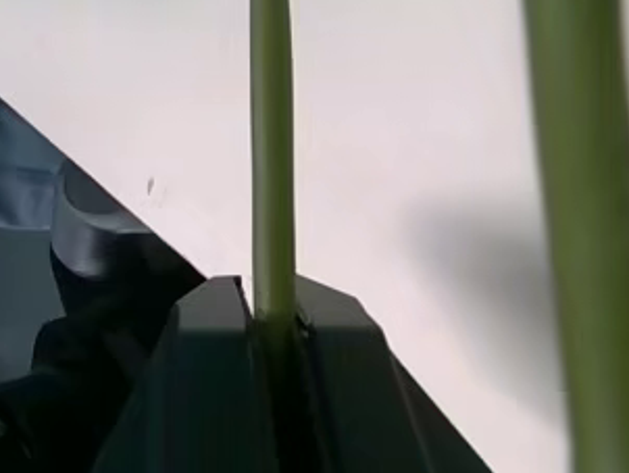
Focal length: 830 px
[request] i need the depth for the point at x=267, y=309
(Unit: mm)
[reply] The point at x=267, y=309 sits about 84 millimetres away.
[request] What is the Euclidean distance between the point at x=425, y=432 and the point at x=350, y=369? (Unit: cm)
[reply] It comes to 0.8 centimetres.
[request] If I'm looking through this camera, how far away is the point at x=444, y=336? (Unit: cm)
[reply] It's roughly 14.2 centimetres from the lens.
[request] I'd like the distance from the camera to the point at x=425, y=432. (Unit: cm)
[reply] That's 7.2 centimetres.
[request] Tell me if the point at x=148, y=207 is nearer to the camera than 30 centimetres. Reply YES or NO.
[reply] YES.
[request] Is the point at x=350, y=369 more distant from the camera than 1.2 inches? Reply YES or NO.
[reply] YES.
